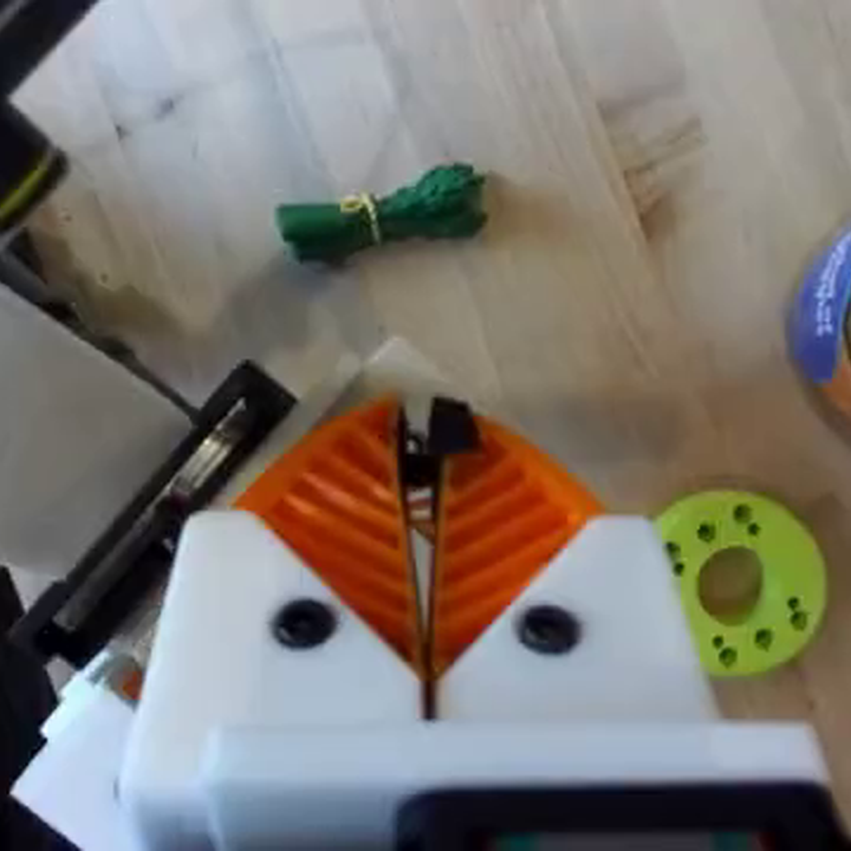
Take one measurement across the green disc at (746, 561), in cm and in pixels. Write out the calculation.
Physical size ≈ 8.8 cm
Edge pixels: (723, 489), (779, 665)
Size in pixels = sqrt((779 - 723)^2 + (665 - 489)^2) = 185 px
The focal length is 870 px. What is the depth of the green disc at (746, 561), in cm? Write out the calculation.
Depth = focal length * physical size / size in pixels = 870 * 8.8 / 185 = 41.4 cm
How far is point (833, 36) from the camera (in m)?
0.429
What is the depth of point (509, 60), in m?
0.431
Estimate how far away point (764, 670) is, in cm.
41.4
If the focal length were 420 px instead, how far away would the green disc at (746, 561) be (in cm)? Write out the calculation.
Depth = focal length * physical size / size in pixels = 420 * 8.8 / 185 = 20.0 cm
